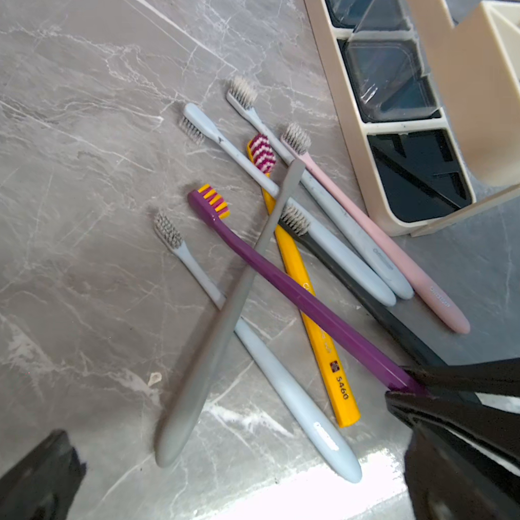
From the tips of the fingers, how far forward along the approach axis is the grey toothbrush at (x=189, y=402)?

~72mm.

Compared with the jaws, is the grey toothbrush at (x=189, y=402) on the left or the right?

Left.

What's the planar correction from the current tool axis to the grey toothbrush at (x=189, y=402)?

Left: 29mm / down: 67mm.

